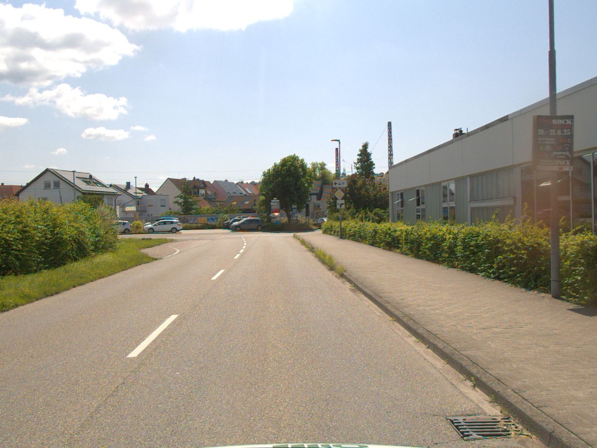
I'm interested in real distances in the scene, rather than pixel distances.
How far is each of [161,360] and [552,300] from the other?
6.20m

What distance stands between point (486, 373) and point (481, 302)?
171 inches

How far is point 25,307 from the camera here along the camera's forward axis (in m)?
12.1

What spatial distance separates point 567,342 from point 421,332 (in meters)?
1.83

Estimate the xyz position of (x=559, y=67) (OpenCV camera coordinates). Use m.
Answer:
(4.26, -2.44, 9.88)

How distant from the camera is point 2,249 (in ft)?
54.9

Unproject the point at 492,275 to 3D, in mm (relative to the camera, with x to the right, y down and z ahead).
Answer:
(4216, 1063, 13182)

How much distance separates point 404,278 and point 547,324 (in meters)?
6.47

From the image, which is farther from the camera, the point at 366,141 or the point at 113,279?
the point at 366,141

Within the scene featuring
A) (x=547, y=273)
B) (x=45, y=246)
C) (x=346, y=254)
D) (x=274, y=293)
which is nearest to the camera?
(x=547, y=273)

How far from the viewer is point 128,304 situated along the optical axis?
38.2 feet

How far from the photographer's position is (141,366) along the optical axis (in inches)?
259

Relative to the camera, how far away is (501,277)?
13.1 m

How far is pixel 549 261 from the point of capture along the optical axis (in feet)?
35.3

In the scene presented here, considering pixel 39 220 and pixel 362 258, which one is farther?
pixel 362 258

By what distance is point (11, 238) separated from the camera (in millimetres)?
17307

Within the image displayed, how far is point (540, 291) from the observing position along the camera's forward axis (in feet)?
34.8

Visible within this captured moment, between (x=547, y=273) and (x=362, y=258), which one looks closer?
(x=547, y=273)

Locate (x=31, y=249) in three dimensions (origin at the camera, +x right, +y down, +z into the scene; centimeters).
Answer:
(-825, 77, 1848)

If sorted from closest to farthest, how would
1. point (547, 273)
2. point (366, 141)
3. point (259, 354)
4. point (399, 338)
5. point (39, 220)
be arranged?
point (259, 354) → point (399, 338) → point (547, 273) → point (39, 220) → point (366, 141)

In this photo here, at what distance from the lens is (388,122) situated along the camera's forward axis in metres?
79.9

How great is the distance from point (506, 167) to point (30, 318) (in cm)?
1503

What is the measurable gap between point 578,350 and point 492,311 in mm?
2563
